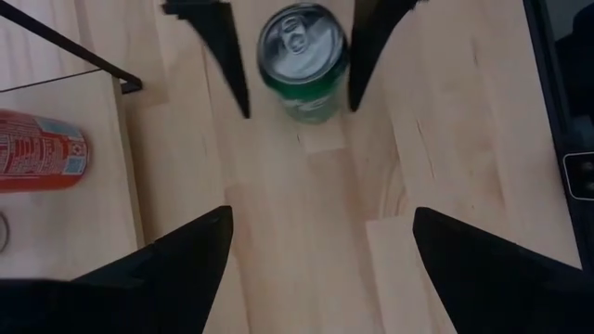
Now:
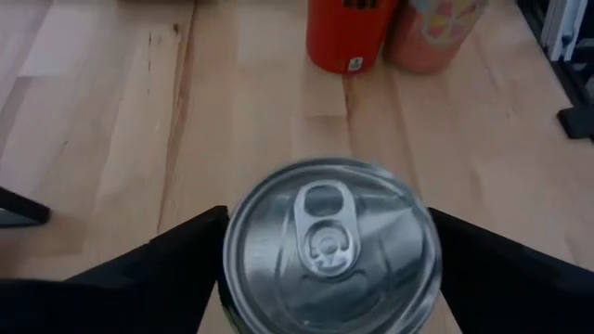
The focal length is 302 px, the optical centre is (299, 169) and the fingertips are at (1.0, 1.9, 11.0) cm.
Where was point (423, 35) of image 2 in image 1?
out of view
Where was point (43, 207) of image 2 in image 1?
[137, 78]
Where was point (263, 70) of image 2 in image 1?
out of view
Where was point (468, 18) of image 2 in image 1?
out of view
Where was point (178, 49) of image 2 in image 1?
out of view
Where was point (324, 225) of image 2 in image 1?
[295, 36]
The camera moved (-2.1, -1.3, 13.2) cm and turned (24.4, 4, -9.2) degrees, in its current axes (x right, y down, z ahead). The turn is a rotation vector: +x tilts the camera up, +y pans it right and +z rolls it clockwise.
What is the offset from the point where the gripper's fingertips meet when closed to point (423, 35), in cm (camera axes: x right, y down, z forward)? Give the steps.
Same point in image 1: out of view, so can't triangulate
Depth by eye: about 22.7 cm
Right of the camera: about 9.5 cm
Down from the camera: about -10.2 cm
From the fingertips = (right, down, depth) - fingertips = (9.5, -10.2, 22.7) - (1.0, 1.9, 11.0) = (8.5, -12.1, 11.7) cm
Between the fingers? no
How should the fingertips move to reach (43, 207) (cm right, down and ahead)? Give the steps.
Same point in image 1: (137, 78)
Lens distortion: small
With the camera's turn undone = (137, 78) rotated by (-24.4, -4, 9.2) degrees = (124, 182)
Disparity in x = 124 - 43 = 81 px
Pixels from centre = 124 - 299 = -175 px
Depth = (focal length * move right - pixels from centre * move ahead) / disparity = (302 * (-2.1) - (-175) * 13.2) / 81 = (-634.2 - (-2310)) / 81 = 1675.8 / 81 = 20.7 cm
Right of the camera: about -17.8 cm
Down from the camera: about 2.6 cm
From the fingertips = (right, down, depth) - fingertips = (-17.8, 2.6, 20.7) - (1.0, 1.9, 11.0) = (-18.8, 0.7, 9.7) cm
Between the fingers? no
